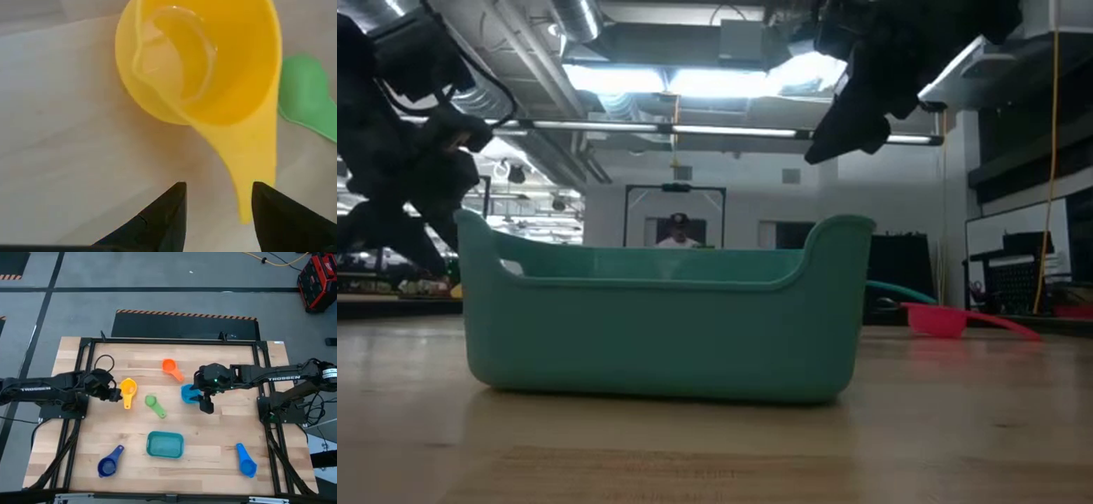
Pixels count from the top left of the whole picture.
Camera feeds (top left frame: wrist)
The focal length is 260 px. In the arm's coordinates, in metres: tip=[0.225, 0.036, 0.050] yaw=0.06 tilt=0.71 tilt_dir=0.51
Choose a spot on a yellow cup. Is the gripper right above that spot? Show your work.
Yellow cup: at (200, 63)
Going straight down, the gripper lands at: (152, 174)
Gap right in the picture ≈ 0.028 m
Gap up in the picture ≈ 0.066 m
Picture right, in the arm's axes = (cos(yaw), sin(yaw)) = (cos(0.06), sin(0.06)) = (0.998, 0.060)
Picture up, in the arm's axes = (-sin(yaw), cos(yaw)) = (-0.060, 0.998)
Move = gap right × picture right + gap up × picture up = 0.028 × (0.998, 0.060) + 0.066 × (-0.060, 0.998) = (0.024, 0.068) m
Target = tip + move = (0.225, 0.036) + (0.024, 0.068) = (0.249, 0.104) m
Length of the move = √(0.024² + 0.068²) = 0.072 m
Lined up (within 0.02 m)? 0.072 ≥ 0.02, so no
